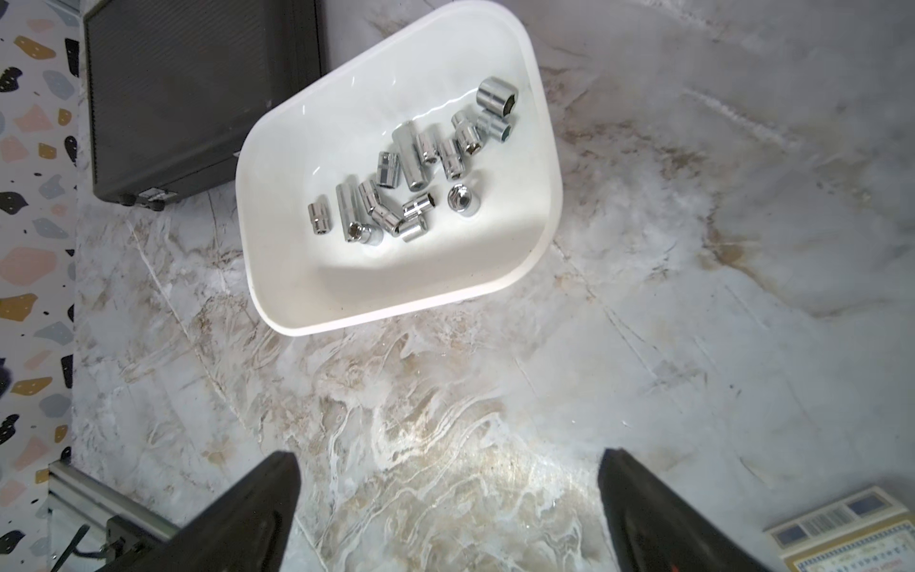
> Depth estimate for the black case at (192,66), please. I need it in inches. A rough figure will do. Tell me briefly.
12 inches or so.
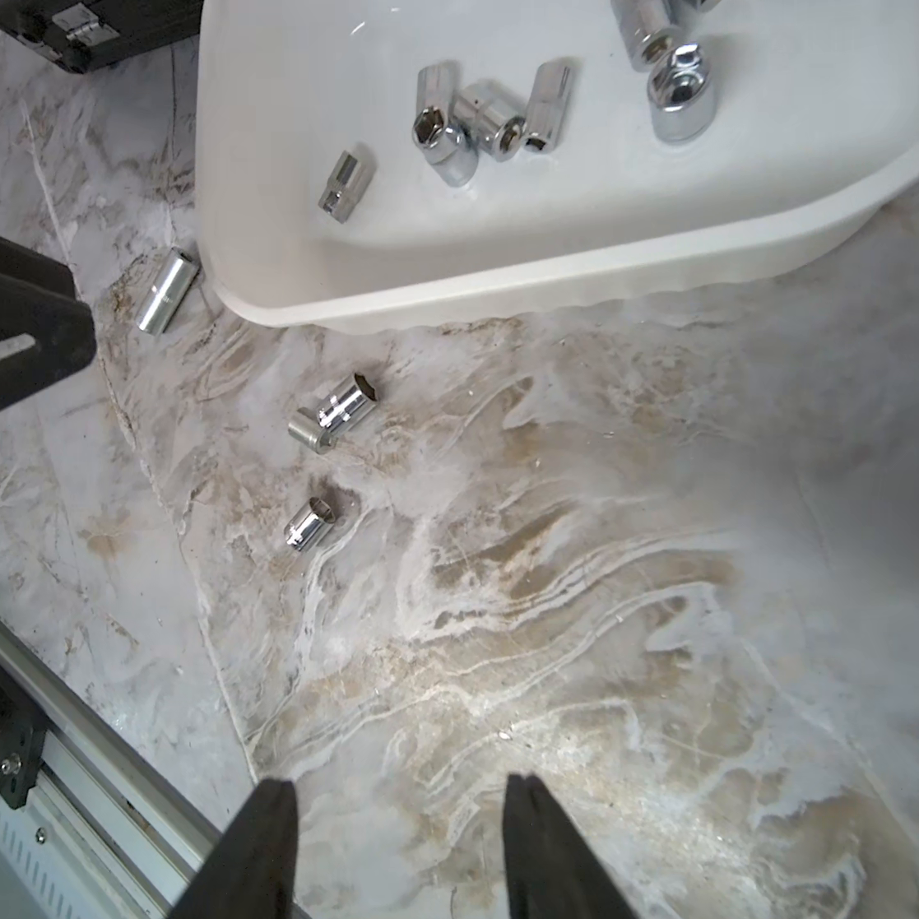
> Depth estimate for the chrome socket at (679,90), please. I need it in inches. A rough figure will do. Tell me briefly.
7 inches or so.
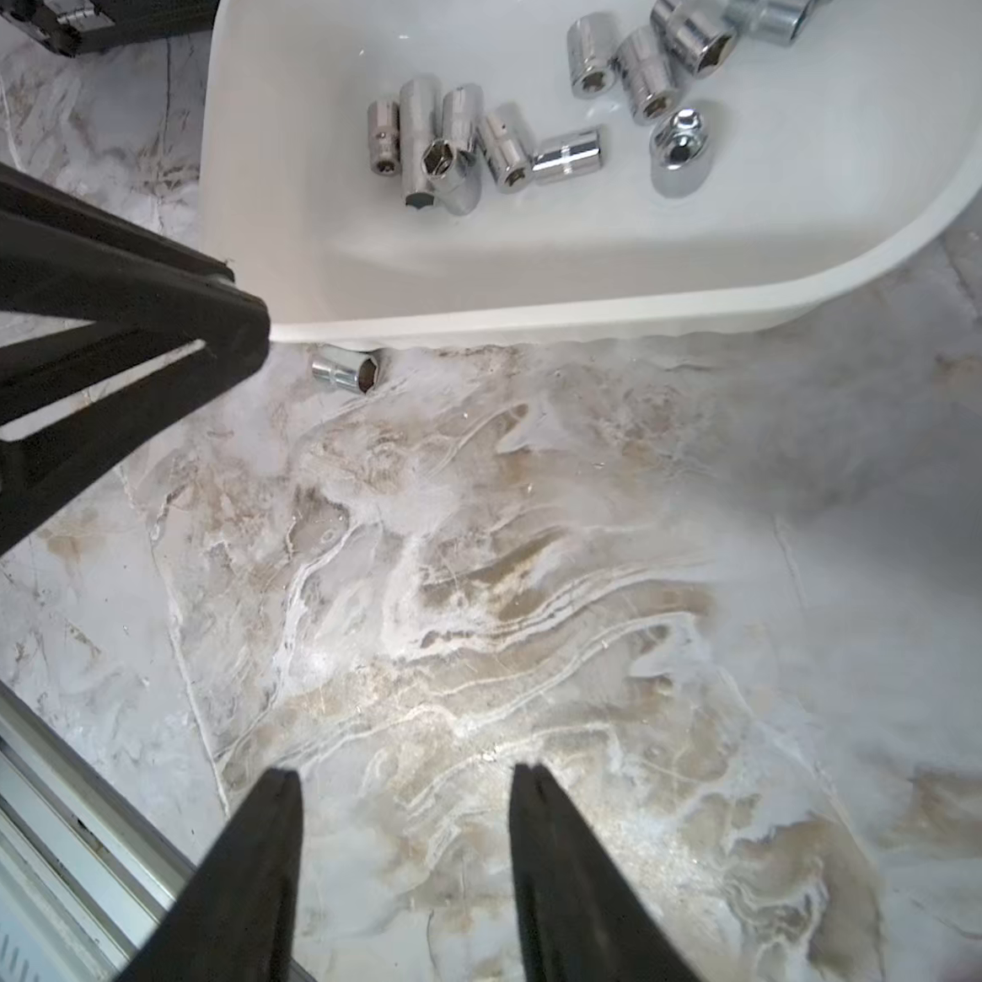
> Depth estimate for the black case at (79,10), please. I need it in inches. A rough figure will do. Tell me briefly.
13 inches or so.
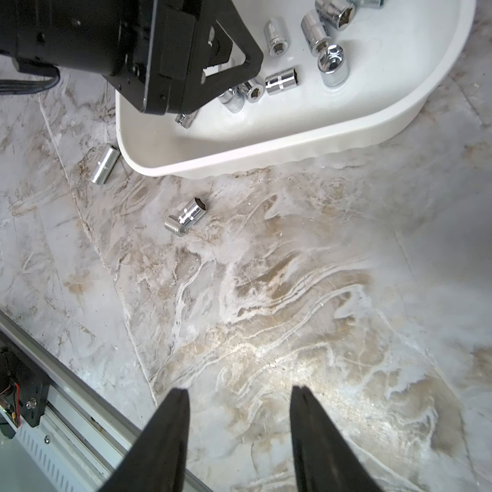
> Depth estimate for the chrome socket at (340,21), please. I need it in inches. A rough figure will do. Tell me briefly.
8 inches or so.
